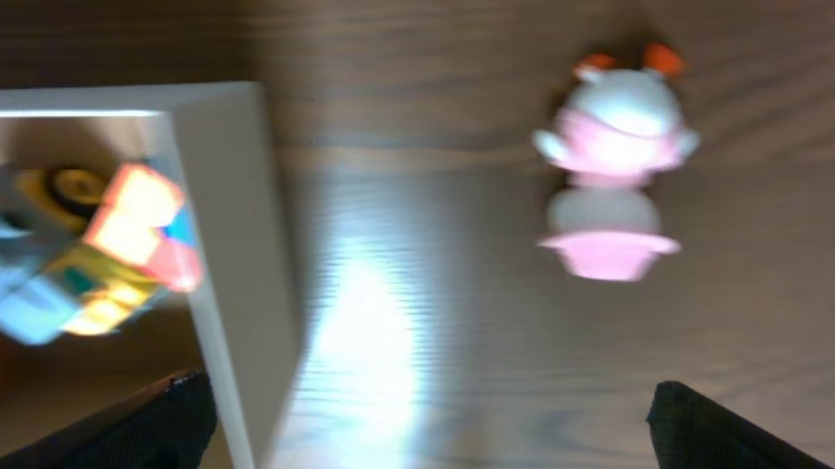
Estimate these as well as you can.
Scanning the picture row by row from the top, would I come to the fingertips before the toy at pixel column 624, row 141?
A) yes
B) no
B) no
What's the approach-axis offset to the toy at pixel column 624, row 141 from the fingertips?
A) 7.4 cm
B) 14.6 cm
B) 14.6 cm
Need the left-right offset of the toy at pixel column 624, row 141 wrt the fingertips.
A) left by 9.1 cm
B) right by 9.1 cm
B) right by 9.1 cm
